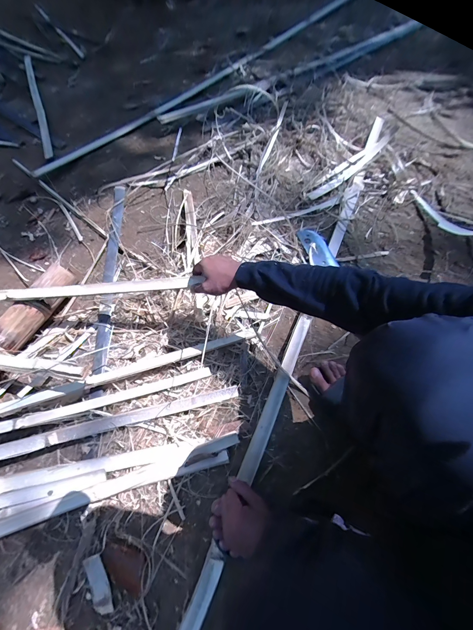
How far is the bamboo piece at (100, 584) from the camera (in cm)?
48.5
